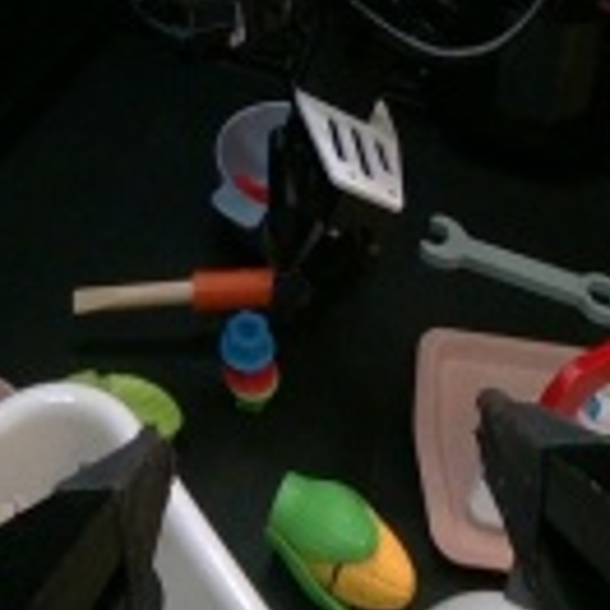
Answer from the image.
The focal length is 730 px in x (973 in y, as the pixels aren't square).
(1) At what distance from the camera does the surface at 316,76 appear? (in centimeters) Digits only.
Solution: 40.2
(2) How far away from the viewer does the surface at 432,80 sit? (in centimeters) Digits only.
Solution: 71.7
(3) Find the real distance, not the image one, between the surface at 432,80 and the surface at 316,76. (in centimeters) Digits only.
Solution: 34.4
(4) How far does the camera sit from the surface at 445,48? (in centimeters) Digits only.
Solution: 38.5
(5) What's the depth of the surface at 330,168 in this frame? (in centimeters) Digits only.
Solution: 39.0
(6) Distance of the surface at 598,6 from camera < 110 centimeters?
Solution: yes
